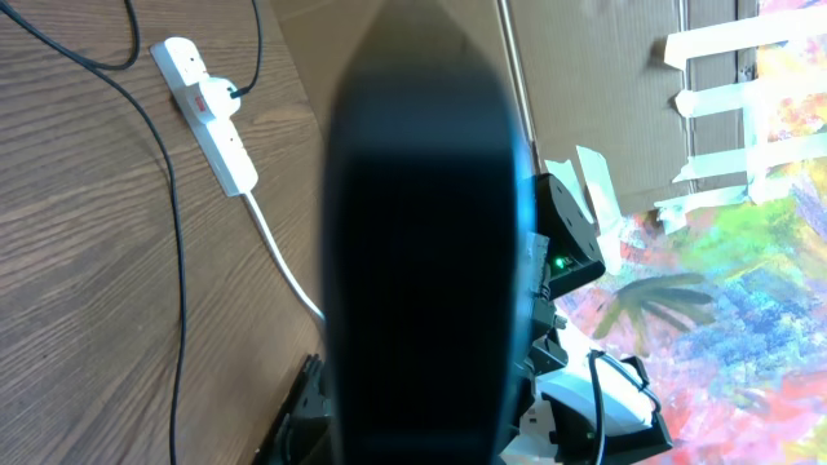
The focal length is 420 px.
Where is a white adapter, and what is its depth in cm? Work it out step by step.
Location: (208, 105)
Endpoints: (190, 124), (238, 99)
Size in pixels = √((238 − 190)² + (124 − 99)²) = 54 px
True size ≈ 6.8 cm
Distance = focal length × true size ÷ size in pixels = 420 × 6.8 ÷ 54 = 52.9 cm
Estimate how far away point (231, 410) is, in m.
0.502
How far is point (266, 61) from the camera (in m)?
0.770
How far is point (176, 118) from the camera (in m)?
0.518
